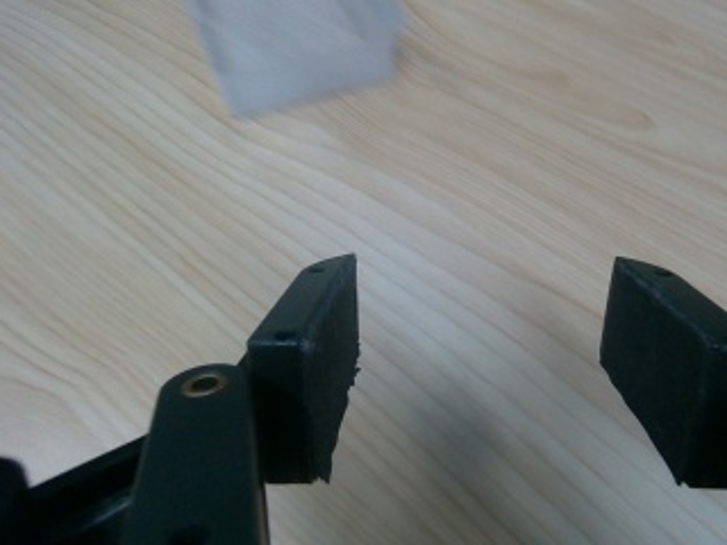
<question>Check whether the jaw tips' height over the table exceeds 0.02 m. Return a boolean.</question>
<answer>True</answer>
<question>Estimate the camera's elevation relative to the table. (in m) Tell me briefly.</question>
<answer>It's 0.136 m up.</answer>
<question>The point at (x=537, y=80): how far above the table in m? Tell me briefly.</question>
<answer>It's 0.000 m up.</answer>
